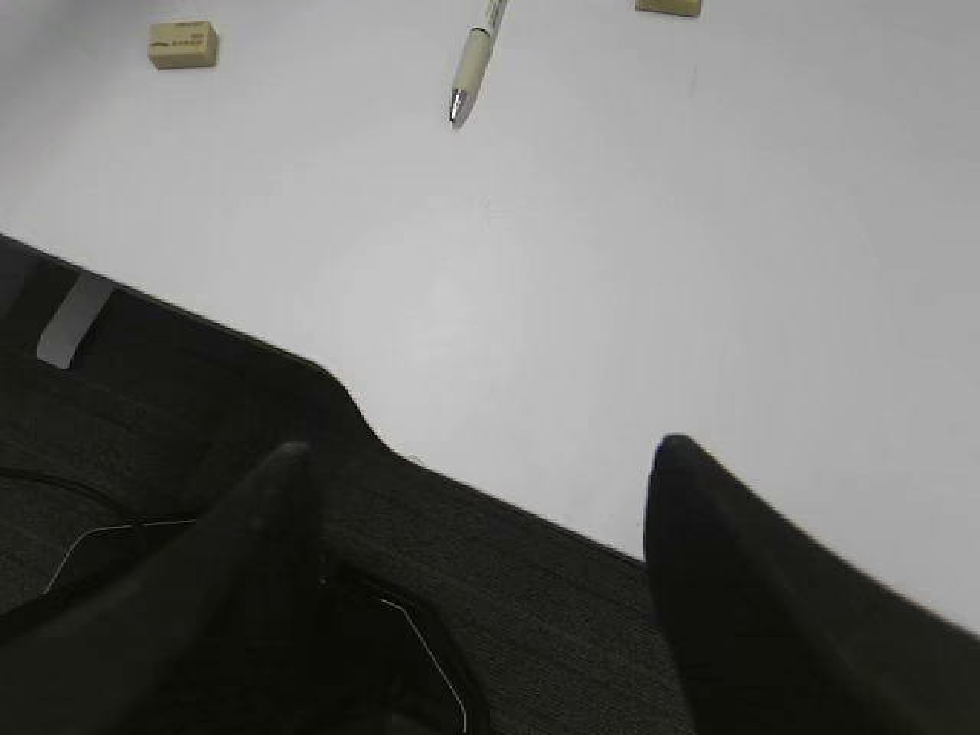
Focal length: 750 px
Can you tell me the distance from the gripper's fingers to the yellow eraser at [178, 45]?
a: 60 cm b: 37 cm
b: 37 cm
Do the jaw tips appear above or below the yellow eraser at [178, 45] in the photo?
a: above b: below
b: below
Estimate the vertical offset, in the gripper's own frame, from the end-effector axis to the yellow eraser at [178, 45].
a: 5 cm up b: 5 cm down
a: 5 cm up
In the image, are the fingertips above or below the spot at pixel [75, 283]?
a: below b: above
a: below
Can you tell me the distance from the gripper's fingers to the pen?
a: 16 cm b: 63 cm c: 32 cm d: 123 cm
c: 32 cm
